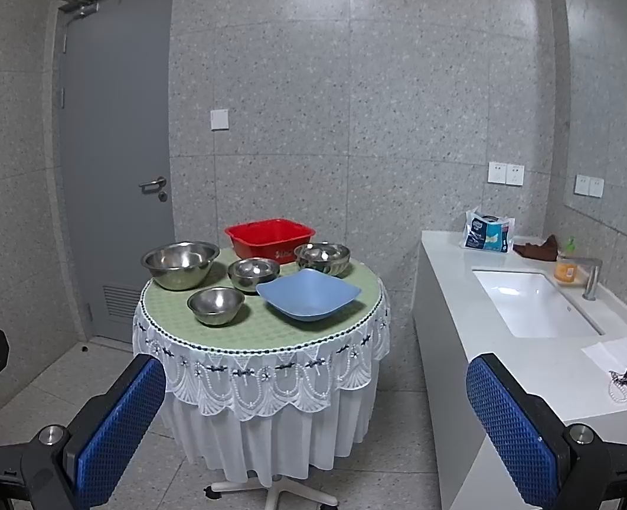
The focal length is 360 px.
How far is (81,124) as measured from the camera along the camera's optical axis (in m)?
1.645

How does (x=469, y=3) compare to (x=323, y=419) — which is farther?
(x=469, y=3)

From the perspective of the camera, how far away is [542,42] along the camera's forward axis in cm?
115.2

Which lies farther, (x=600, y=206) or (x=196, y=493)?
(x=196, y=493)

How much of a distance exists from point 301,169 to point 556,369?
3.983 ft

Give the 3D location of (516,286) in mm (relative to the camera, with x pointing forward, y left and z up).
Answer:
(1173, -733, -117)

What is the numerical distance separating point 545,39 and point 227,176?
1576 mm

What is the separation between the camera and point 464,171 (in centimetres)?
140.6

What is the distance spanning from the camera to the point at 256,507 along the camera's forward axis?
1097 millimetres

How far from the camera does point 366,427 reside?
859 millimetres

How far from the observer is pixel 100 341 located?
2076mm

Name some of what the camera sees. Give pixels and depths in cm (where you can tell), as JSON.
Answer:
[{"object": "large steel bowl", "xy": [180, 263]}, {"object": "sink", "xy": [534, 304], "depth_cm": 108.8}, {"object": "round table", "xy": [263, 330], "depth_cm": 67.4}, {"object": "red basin", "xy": [270, 239]}, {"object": "white counter", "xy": [546, 360], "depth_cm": 65.1}, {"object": "blue square dish", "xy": [308, 296], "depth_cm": 74.1}]

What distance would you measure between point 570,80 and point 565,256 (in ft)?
2.387

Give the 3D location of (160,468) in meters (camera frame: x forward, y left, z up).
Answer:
(1.218, 0.629, -0.876)

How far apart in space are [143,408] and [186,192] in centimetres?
165.7

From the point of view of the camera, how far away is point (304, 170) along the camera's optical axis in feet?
4.948

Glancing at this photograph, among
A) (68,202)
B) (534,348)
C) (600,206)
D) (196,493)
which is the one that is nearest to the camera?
(534,348)

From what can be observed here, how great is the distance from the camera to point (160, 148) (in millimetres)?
1616
